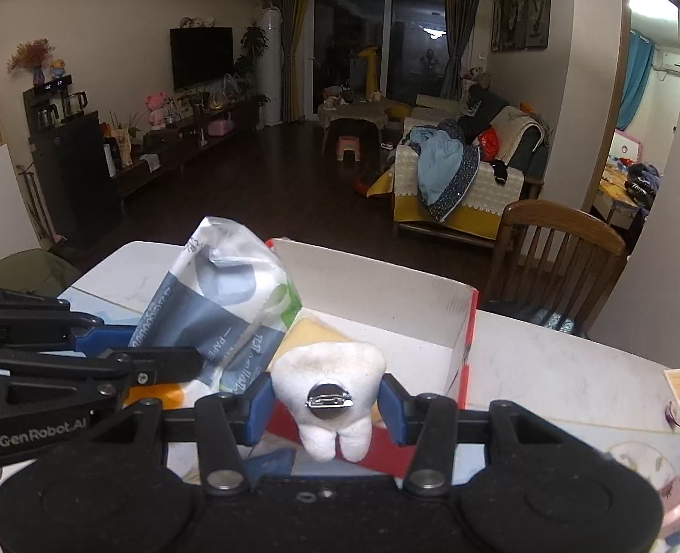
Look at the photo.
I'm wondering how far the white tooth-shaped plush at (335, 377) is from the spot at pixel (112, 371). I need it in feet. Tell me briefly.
Roughly 0.3 feet.

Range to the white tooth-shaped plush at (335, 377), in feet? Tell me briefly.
Around 0.4 feet.

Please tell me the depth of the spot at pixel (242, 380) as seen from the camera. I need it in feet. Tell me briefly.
Approximately 0.6 feet.

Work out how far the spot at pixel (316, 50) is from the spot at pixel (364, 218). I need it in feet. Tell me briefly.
About 10.8 feet apart.

